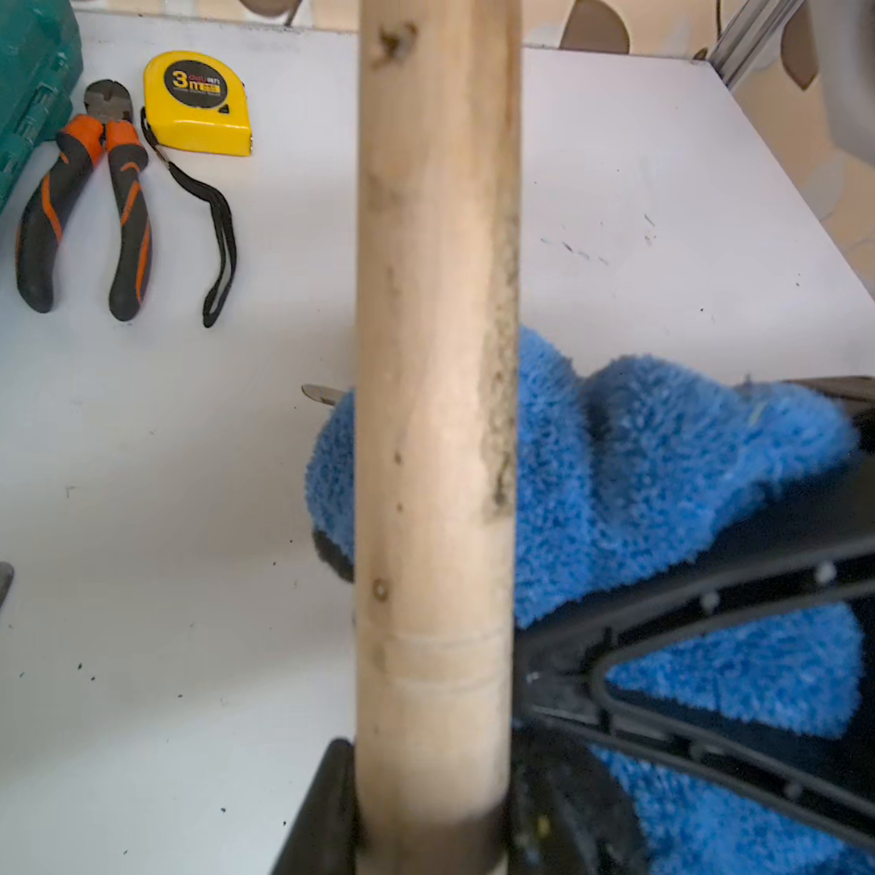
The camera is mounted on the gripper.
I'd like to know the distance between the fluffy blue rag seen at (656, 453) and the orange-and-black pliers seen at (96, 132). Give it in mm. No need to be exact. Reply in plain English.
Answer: It comes to 345 mm.
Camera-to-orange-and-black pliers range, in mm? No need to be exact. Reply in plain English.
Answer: Roughly 288 mm from the viewpoint.
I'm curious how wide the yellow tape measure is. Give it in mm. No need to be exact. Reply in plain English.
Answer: roughly 55 mm
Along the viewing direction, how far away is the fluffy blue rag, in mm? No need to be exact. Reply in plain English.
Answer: Estimated at 81 mm.
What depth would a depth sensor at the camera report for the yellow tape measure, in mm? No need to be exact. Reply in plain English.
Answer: I'd say 307 mm.
